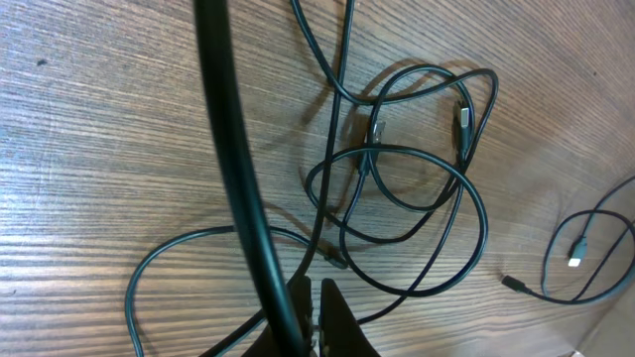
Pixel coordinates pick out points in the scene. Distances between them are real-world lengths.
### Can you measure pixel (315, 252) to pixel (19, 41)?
16.9 cm

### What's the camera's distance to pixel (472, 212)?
27.5 cm

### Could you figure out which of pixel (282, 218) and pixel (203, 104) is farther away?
Pixel (282, 218)

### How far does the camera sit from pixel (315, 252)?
20.9 cm

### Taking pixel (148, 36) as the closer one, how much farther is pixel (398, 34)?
4.5 cm

